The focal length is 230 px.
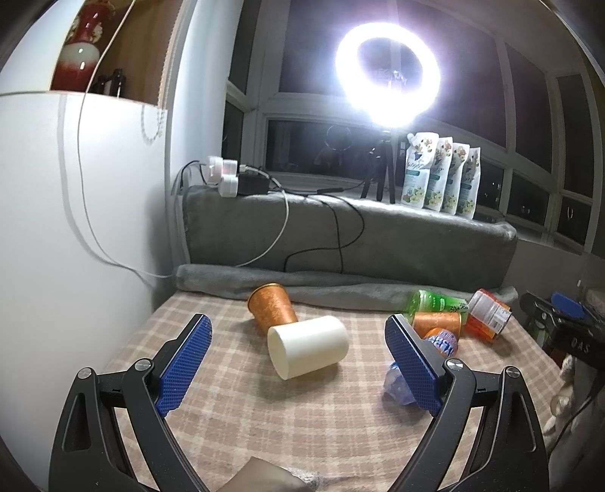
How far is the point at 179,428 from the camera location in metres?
0.181

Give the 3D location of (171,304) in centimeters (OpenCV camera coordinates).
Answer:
(-25.0, 10.3, 40.6)

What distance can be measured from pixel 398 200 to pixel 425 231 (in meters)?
0.258

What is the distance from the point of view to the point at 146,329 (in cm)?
32.6

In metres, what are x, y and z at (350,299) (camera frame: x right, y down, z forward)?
(0.101, 0.092, 0.438)

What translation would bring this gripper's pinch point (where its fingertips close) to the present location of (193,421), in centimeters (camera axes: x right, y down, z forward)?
(-12.1, 16.1, 6.5)

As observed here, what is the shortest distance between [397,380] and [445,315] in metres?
0.162

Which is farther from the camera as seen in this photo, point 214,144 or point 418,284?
point 214,144

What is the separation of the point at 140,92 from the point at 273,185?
0.404m

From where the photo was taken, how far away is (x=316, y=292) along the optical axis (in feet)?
1.462

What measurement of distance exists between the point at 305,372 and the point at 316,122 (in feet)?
3.763

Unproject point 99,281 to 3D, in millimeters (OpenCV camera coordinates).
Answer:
(-326, 49, 277)

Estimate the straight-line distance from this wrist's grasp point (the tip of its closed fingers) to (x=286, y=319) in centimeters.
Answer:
20.9

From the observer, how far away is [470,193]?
1.804ft

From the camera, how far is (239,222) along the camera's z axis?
0.461 meters

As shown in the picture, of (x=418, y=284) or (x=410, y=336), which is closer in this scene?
(x=410, y=336)

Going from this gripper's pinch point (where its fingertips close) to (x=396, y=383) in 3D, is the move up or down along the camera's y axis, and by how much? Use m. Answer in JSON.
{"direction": "down", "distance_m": 0.127}

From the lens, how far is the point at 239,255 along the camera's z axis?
486mm

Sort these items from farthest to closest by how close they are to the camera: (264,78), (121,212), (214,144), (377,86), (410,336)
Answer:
(264,78) > (214,144) > (377,86) > (121,212) > (410,336)

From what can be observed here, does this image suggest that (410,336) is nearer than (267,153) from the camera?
Yes

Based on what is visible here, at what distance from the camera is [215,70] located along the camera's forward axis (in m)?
0.510

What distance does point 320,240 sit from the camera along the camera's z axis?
457 mm

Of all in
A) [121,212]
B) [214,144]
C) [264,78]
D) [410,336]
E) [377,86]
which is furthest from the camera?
[264,78]

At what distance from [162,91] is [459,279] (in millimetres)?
803

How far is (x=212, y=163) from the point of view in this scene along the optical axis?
1.333ft

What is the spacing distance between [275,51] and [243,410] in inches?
55.30

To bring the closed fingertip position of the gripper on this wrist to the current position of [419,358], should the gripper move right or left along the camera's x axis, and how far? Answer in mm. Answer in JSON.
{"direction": "right", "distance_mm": 46}
